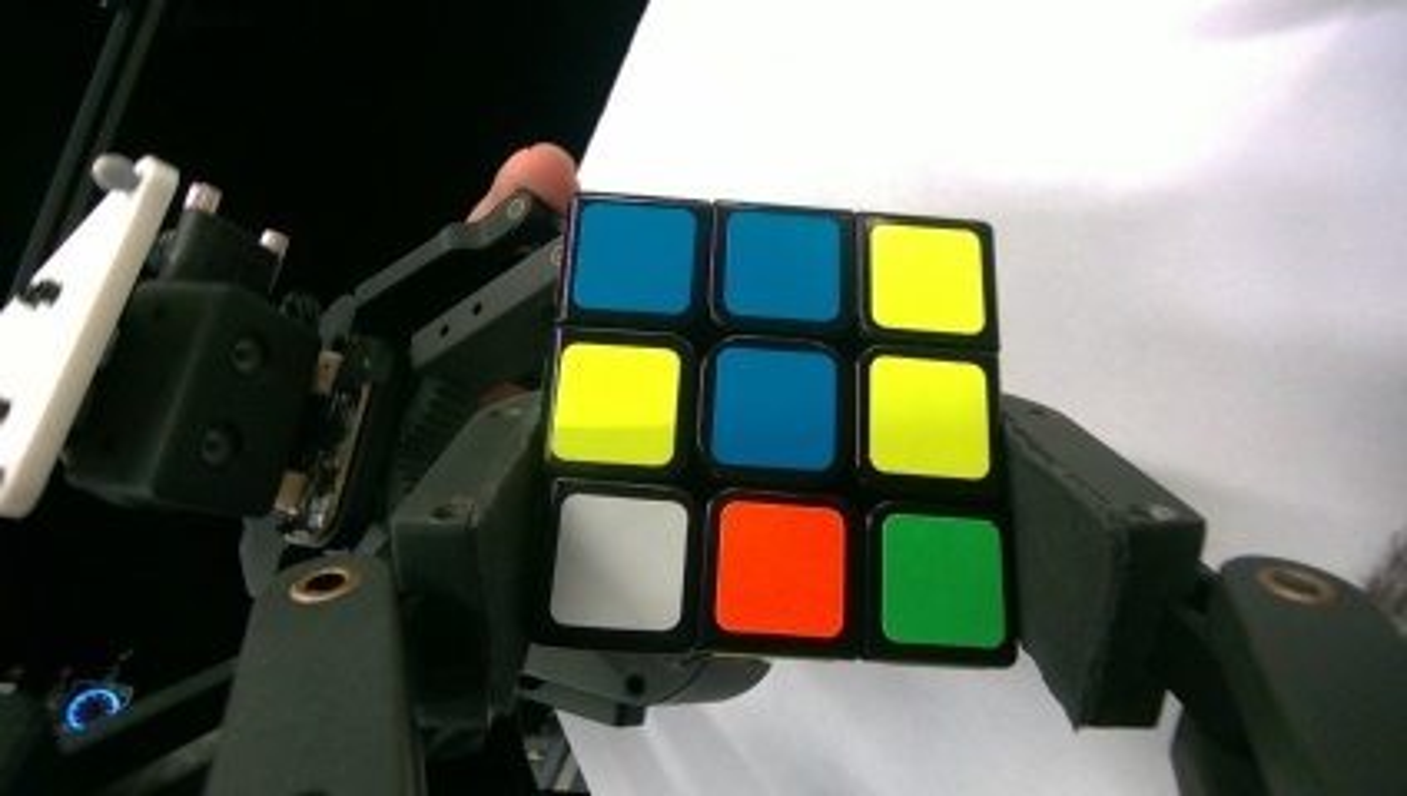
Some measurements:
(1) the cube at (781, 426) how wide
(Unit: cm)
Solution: around 5 centimeters
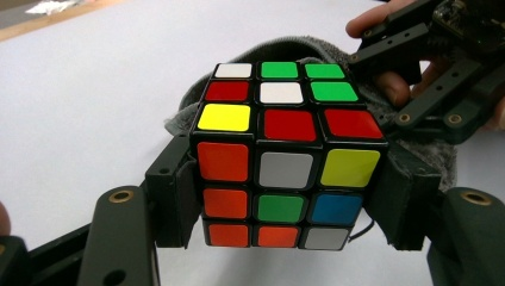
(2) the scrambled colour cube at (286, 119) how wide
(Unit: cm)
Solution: around 6 centimeters
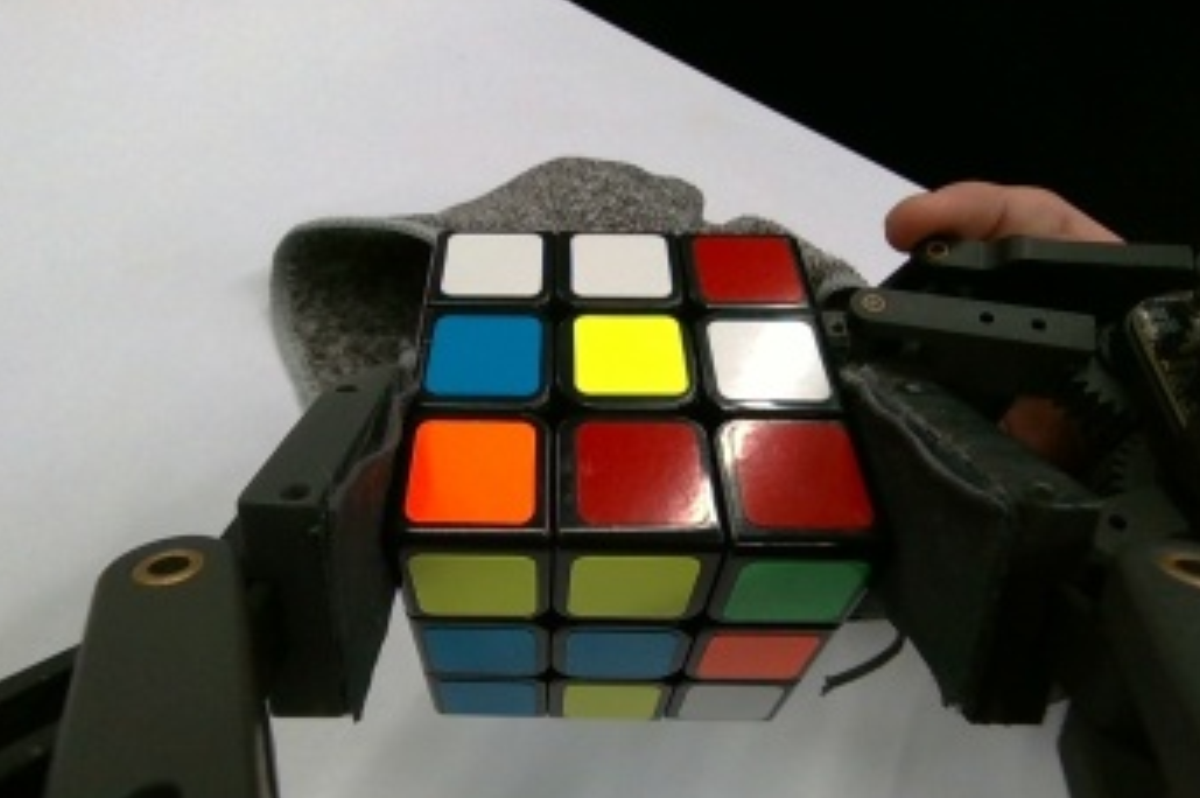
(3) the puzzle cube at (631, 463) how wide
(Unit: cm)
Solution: around 5 centimeters
